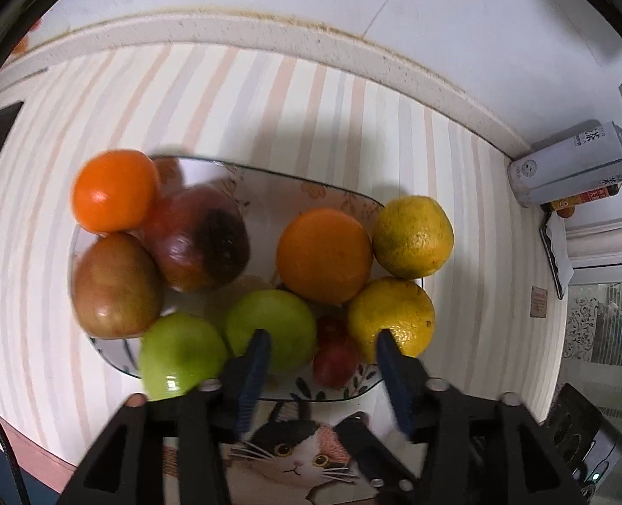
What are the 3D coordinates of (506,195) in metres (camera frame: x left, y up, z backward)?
(-0.282, 0.088, -0.296)

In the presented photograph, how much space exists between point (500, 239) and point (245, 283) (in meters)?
0.31

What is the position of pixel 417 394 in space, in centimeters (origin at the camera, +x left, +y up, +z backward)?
(-3.4, -4.6, -7.0)

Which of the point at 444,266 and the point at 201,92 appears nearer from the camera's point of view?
the point at 201,92

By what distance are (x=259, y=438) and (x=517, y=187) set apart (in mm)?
451

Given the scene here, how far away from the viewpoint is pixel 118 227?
0.390ft

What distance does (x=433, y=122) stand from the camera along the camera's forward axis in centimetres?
26.8

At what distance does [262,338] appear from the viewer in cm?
10.5

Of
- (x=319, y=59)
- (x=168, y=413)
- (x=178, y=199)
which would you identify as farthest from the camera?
(x=319, y=59)

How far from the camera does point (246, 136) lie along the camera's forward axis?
0.674ft

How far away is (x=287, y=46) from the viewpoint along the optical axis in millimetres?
215

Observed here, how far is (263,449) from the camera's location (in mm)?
175

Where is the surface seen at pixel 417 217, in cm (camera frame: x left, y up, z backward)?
(-6.3, 2.1, -14.6)

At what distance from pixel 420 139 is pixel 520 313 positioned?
280 mm

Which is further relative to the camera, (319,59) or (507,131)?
(507,131)

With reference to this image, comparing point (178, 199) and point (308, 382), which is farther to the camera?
point (308, 382)

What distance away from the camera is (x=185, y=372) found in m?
0.11

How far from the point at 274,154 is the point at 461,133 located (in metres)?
0.25

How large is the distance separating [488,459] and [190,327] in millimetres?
140

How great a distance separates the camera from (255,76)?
0.702ft

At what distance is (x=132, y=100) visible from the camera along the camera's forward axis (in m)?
0.18

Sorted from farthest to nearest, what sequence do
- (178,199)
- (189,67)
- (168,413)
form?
(189,67)
(178,199)
(168,413)

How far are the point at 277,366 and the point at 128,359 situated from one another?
0.11m
